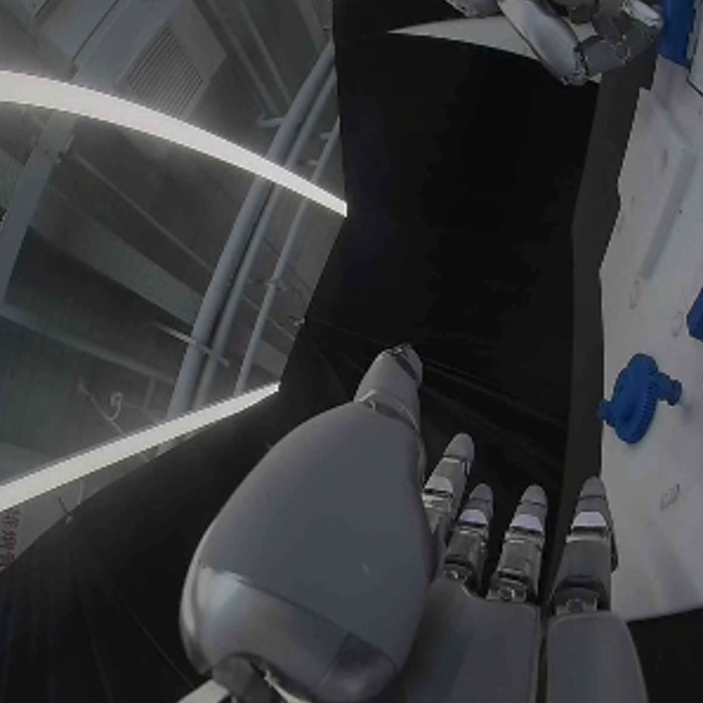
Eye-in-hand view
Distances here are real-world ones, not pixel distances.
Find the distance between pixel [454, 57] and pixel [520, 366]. 105.4 cm
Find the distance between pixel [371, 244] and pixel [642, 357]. 164.0 cm
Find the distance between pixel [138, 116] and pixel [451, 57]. 145.1 cm
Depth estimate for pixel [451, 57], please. 106.6 cm
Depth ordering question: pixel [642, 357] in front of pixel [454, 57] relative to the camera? yes
